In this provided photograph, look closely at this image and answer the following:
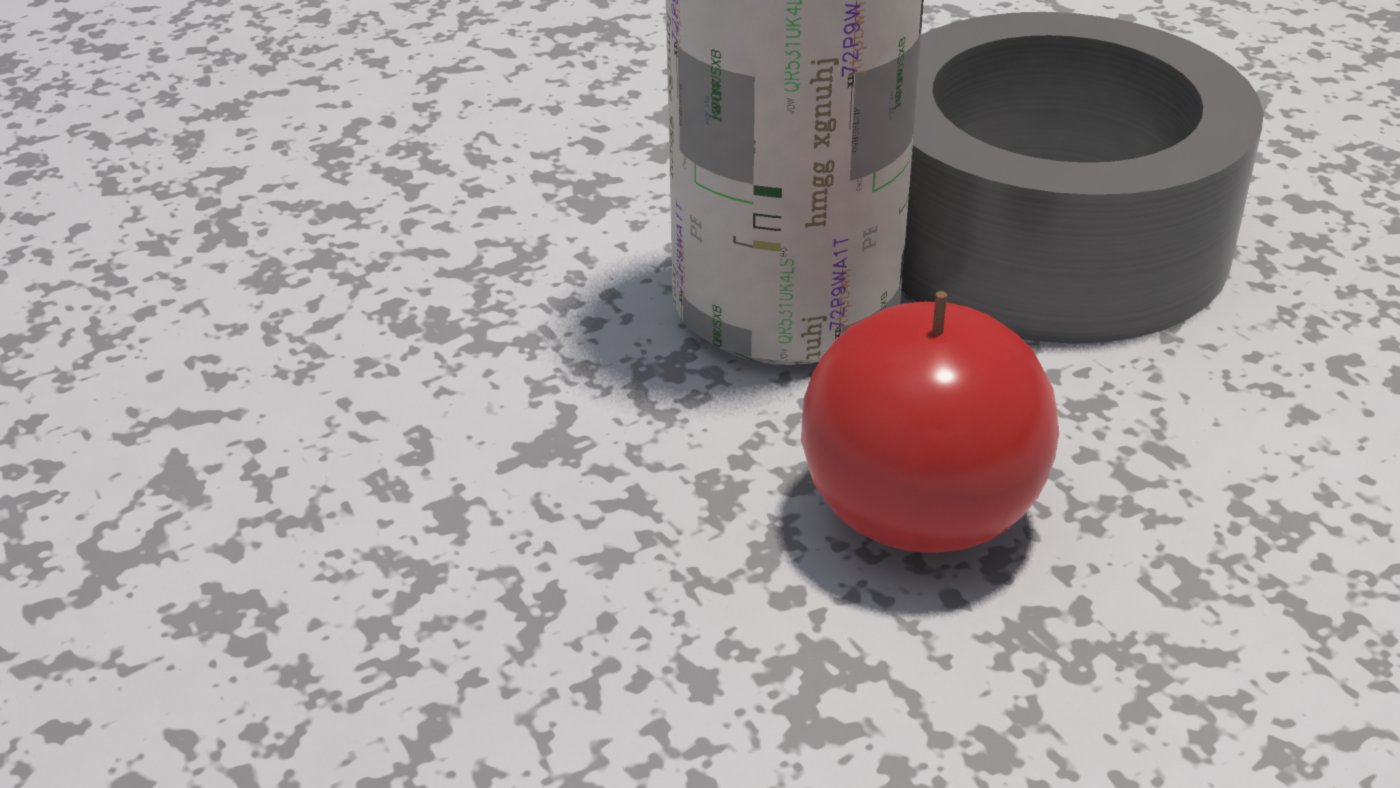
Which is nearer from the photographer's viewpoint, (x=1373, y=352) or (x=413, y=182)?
(x=1373, y=352)

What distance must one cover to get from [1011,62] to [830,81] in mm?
132

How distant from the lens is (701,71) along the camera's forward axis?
40.7 cm

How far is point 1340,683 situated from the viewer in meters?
0.365

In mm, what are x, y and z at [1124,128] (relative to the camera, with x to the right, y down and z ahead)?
(131, -82, 515)

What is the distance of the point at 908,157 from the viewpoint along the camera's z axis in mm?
434

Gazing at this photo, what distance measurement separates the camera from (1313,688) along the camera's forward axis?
1.194 feet

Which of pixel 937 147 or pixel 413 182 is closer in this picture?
pixel 937 147

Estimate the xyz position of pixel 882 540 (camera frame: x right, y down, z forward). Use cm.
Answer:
(4.2, 3.4, 38.4)

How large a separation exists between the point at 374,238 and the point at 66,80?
0.163 meters

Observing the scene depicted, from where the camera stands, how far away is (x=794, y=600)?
0.387m

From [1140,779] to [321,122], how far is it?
1.168ft

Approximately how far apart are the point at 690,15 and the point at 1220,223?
6.37 inches

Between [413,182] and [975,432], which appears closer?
[975,432]

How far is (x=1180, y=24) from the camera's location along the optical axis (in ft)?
2.032

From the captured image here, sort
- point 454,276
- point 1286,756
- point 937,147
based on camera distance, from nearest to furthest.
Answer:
point 1286,756 → point 937,147 → point 454,276

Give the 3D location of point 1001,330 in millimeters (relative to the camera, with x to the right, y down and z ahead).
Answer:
(69, -14, 382)

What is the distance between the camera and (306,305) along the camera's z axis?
48.2 centimetres

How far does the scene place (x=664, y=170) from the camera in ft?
1.771

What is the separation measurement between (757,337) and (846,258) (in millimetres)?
33

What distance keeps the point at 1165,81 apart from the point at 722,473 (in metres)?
0.188

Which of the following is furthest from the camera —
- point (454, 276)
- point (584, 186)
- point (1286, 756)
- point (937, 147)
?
point (584, 186)

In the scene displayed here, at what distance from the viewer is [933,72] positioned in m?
0.488
